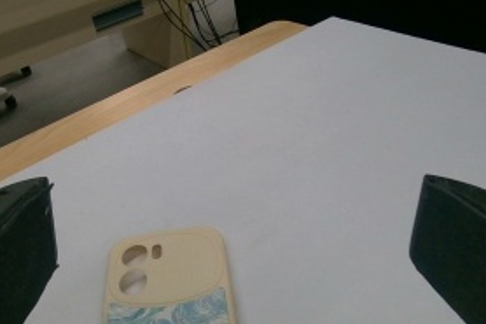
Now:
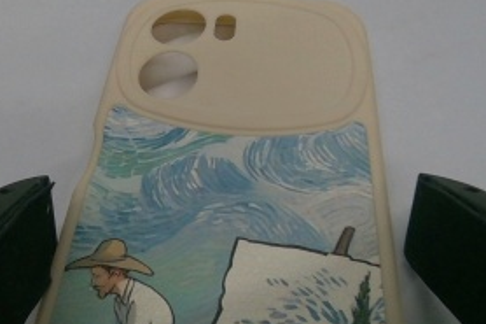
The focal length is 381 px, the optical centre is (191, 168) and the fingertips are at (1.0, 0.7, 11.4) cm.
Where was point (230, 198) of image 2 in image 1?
out of view
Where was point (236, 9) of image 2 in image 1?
[161, 240]
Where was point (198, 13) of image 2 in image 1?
[143, 246]
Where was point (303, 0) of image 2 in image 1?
[192, 229]
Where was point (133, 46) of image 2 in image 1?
[114, 270]
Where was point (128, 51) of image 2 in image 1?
[112, 273]
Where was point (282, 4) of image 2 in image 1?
[182, 233]
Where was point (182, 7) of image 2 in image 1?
[135, 244]
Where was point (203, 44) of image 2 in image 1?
[147, 262]
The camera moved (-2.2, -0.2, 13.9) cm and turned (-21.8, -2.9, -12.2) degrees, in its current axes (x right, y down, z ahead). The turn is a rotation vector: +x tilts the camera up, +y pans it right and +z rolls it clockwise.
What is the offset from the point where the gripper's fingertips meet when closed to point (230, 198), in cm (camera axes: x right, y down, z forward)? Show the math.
In image 1: out of view, so can't triangulate
Depth ≈ 9.5 cm
Right of the camera = (x - centre x) * depth / focal length = (230 - 191) * 9.5 / 381 = 1.0 cm
Down from the camera = (y - centre y) * depth / focal length = (198 - 168) * 9.5 / 381 = 0.7 cm
Offset = (right, down, depth) - fingertips = (1.0, 0.7, 9.5) - (1.0, 0.7, 11.4) = (0.0, 0.0, -1.9) cm
If I closed now, would that point be between the fingertips? yes
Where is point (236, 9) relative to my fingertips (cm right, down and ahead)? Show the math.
In image 1: (161, 240)
Lens distortion: small
Corrected for the turn = (161, 240) rotated by (21.8, 2.9, 12.2) degrees = (181, 88)
Parallax in y = 88 - 9 = 79 px
Pixels from centre = 88 - 168 = -80 px
Depth = (focal length * move down - pixels from centre * move ahead) / parallax = (381 * (-0.2) - (-80) * 13.9) / 79 = (-76.2 - (-1112)) / 79 = 1035.8 / 79 = 13.1 cm
Right of the camera = (x - centre x) * depth / focal length = (236 - 191) * 13.1 / 381 = 1.5 cm
Down from the camera = (y - centre y) * depth / focal length = (9 - 168) * 13.1 / 381 = -5.5 cm
Offset = (right, down, depth) - fingertips = (1.5, -5.5, 13.1) - (1.0, 0.7, 11.4) = (0.5, -6.2, 1.7) cm
If I closed now, would that point be between the fingertips? no
